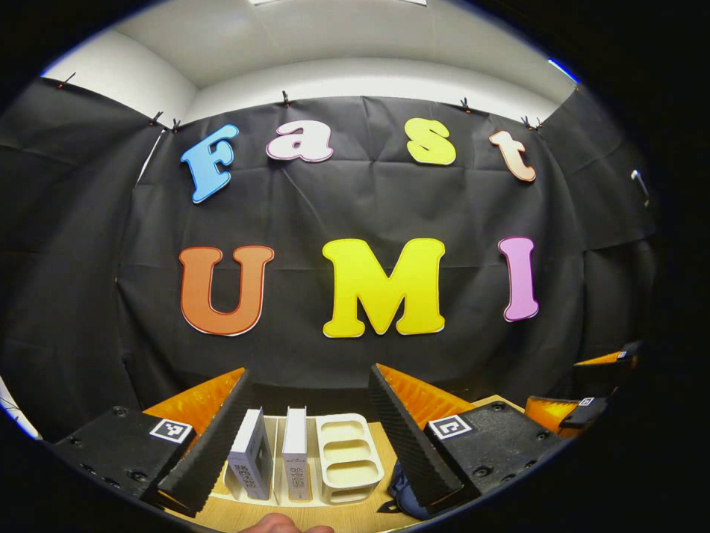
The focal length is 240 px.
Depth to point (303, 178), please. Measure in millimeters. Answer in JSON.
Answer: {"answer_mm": 626}
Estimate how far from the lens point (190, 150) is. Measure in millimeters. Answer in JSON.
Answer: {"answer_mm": 631}
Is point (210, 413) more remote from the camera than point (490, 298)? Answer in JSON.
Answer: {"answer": false}
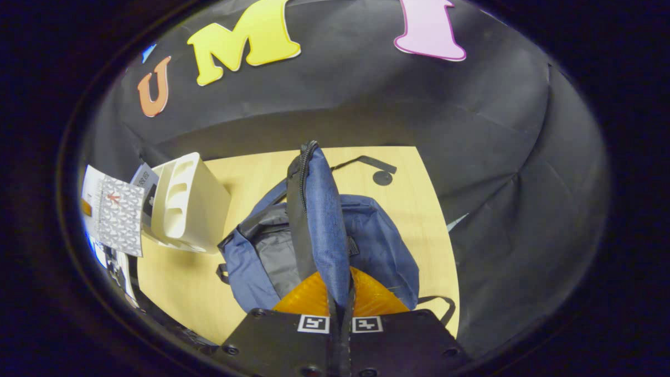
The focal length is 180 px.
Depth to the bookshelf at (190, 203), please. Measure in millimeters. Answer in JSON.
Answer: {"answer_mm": 315}
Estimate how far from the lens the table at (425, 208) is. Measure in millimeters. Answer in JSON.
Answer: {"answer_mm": 426}
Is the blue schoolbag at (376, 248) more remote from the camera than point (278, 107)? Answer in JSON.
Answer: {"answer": false}
